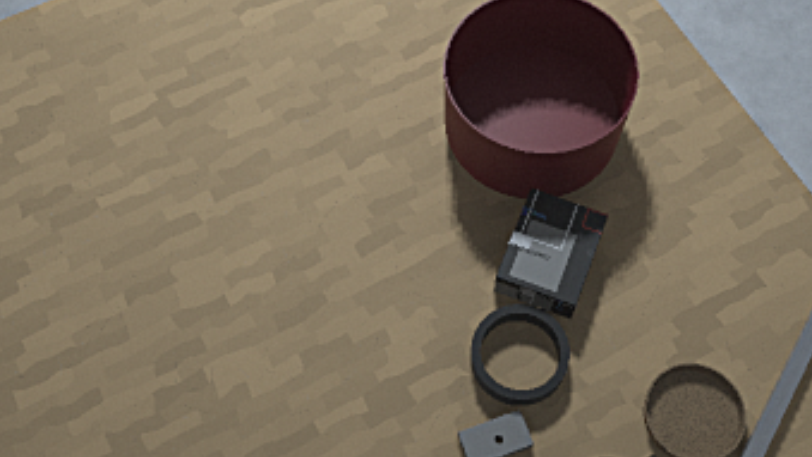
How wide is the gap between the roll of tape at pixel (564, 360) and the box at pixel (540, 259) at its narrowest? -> 1 cm
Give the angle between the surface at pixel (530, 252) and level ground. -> 0°
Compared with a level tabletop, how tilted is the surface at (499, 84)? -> 0°
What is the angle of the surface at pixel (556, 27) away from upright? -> 1°
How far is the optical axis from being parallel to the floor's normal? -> 25°
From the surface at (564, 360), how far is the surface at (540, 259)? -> 10 cm
